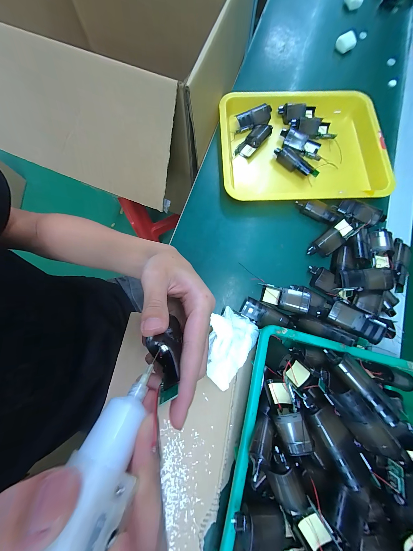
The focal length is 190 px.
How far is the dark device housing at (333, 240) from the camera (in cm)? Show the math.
Edges: (309, 255), (350, 222)
True span: about 9.8 cm
Span in pixels = sqrt((350 - 309)^2 + (255 - 222)^2) = 53 px
Depth = focal length * true span / span in pixels = 190 * 9.8 / 53 = 35.1 cm
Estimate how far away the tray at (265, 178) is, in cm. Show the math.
Edges: (221, 149), (385, 145)
True span: about 34.4 cm
Span in pixels = sqrt((385 - 221)^2 + (149 - 145)^2) = 164 px
Depth = focal length * true span / span in pixels = 190 * 34.4 / 164 = 39.9 cm
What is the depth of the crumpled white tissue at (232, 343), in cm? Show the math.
Edges: (226, 306), (226, 390)
True span: about 13.2 cm
Span in pixels = 390 - 306 = 84 px
Depth = focal length * true span / span in pixels = 190 * 13.2 / 84 = 29.9 cm
